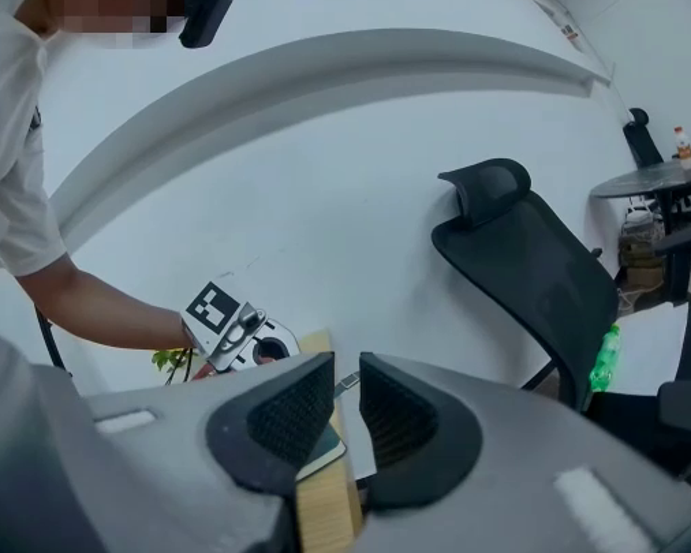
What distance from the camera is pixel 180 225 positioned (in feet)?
1.633

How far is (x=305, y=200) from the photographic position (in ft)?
1.733

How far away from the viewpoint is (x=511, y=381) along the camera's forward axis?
0.681 meters

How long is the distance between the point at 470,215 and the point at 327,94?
0.551 metres

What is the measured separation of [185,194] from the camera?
48.8 centimetres

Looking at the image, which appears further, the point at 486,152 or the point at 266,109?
the point at 486,152

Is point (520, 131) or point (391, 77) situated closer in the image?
point (391, 77)

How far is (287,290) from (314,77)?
2.195 ft

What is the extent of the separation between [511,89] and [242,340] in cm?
130.0

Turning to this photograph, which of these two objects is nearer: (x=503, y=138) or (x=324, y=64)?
(x=324, y=64)

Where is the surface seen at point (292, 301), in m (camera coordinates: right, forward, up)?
(-0.143, 0.555, -0.068)

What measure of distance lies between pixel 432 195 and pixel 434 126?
0.250 m

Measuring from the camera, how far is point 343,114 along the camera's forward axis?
0.508 metres

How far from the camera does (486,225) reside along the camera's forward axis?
0.439m

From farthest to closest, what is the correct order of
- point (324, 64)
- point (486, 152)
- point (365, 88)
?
point (486, 152), point (365, 88), point (324, 64)

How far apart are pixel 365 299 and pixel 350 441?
0.500m

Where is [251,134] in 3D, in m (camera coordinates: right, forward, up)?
(-0.278, 0.488, 0.410)

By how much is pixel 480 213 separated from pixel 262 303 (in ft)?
1.981

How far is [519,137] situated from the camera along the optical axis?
1.876ft

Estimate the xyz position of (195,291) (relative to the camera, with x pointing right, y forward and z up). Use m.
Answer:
(-0.431, 0.524, -0.052)

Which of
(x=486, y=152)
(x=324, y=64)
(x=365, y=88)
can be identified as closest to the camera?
(x=324, y=64)

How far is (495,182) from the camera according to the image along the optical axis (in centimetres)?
44.8

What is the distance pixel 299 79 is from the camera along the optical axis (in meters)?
0.466
